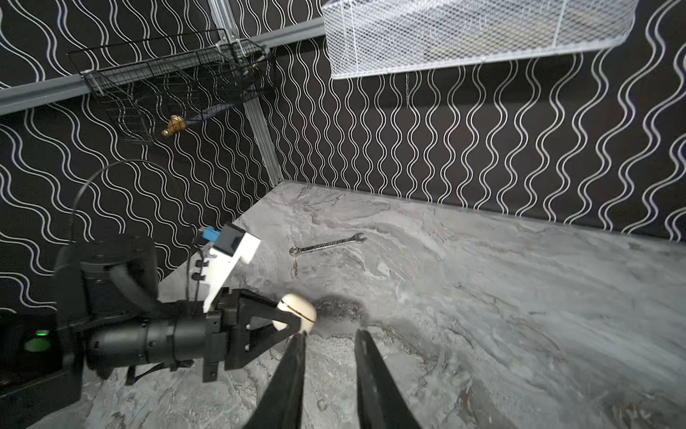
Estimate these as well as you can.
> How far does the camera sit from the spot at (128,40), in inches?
20 in
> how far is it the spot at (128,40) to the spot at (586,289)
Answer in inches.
37 in
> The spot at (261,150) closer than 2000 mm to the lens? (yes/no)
Yes
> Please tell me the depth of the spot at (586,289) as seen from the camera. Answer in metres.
0.37 m
